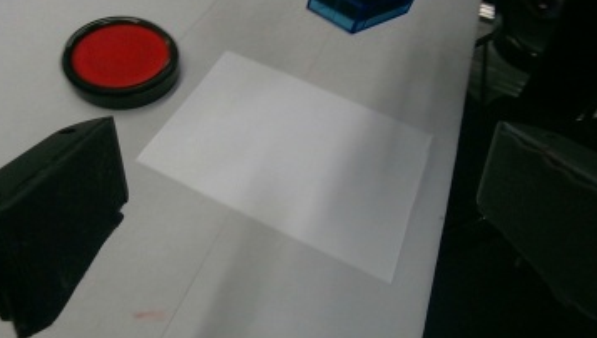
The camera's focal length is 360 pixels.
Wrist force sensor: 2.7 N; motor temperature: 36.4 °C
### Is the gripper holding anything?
No, the gripper's jaws are open with nothing held between them.

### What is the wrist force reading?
2.7 N

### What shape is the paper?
The paper is rectangular.

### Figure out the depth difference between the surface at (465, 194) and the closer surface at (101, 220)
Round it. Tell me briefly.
It's 15 centimeters farther away.

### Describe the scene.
A blank white sheet of paper lies on a light-colored table between two dark gripper jaws. A round black container with a red pad sits to the upper left, and part of a translucent blue object shows at the top edge. The area beyond the table on the right is dark.

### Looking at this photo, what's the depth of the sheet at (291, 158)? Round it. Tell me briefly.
21 centimeters, roughly.

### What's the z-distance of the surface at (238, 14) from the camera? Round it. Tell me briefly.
Roughly 27 centimeters from the viewpoint.

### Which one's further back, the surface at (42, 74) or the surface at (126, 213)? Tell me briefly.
The surface at (42, 74) is further.

